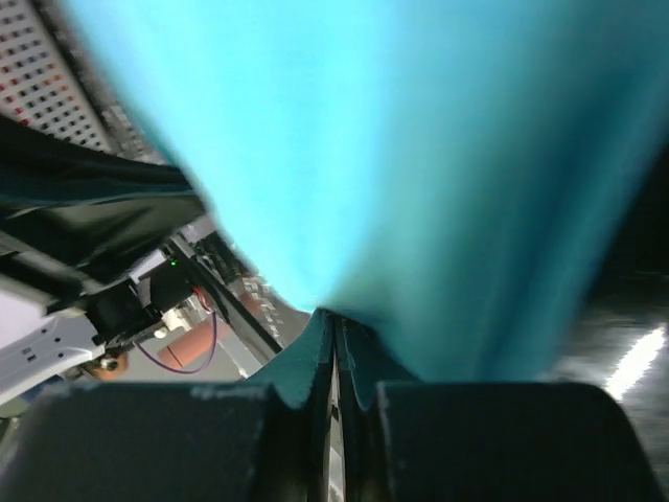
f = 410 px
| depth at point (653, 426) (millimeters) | 85 |
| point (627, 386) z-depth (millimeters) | 85 |
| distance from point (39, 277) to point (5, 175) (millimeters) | 55 |
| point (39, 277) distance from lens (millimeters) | 203 |
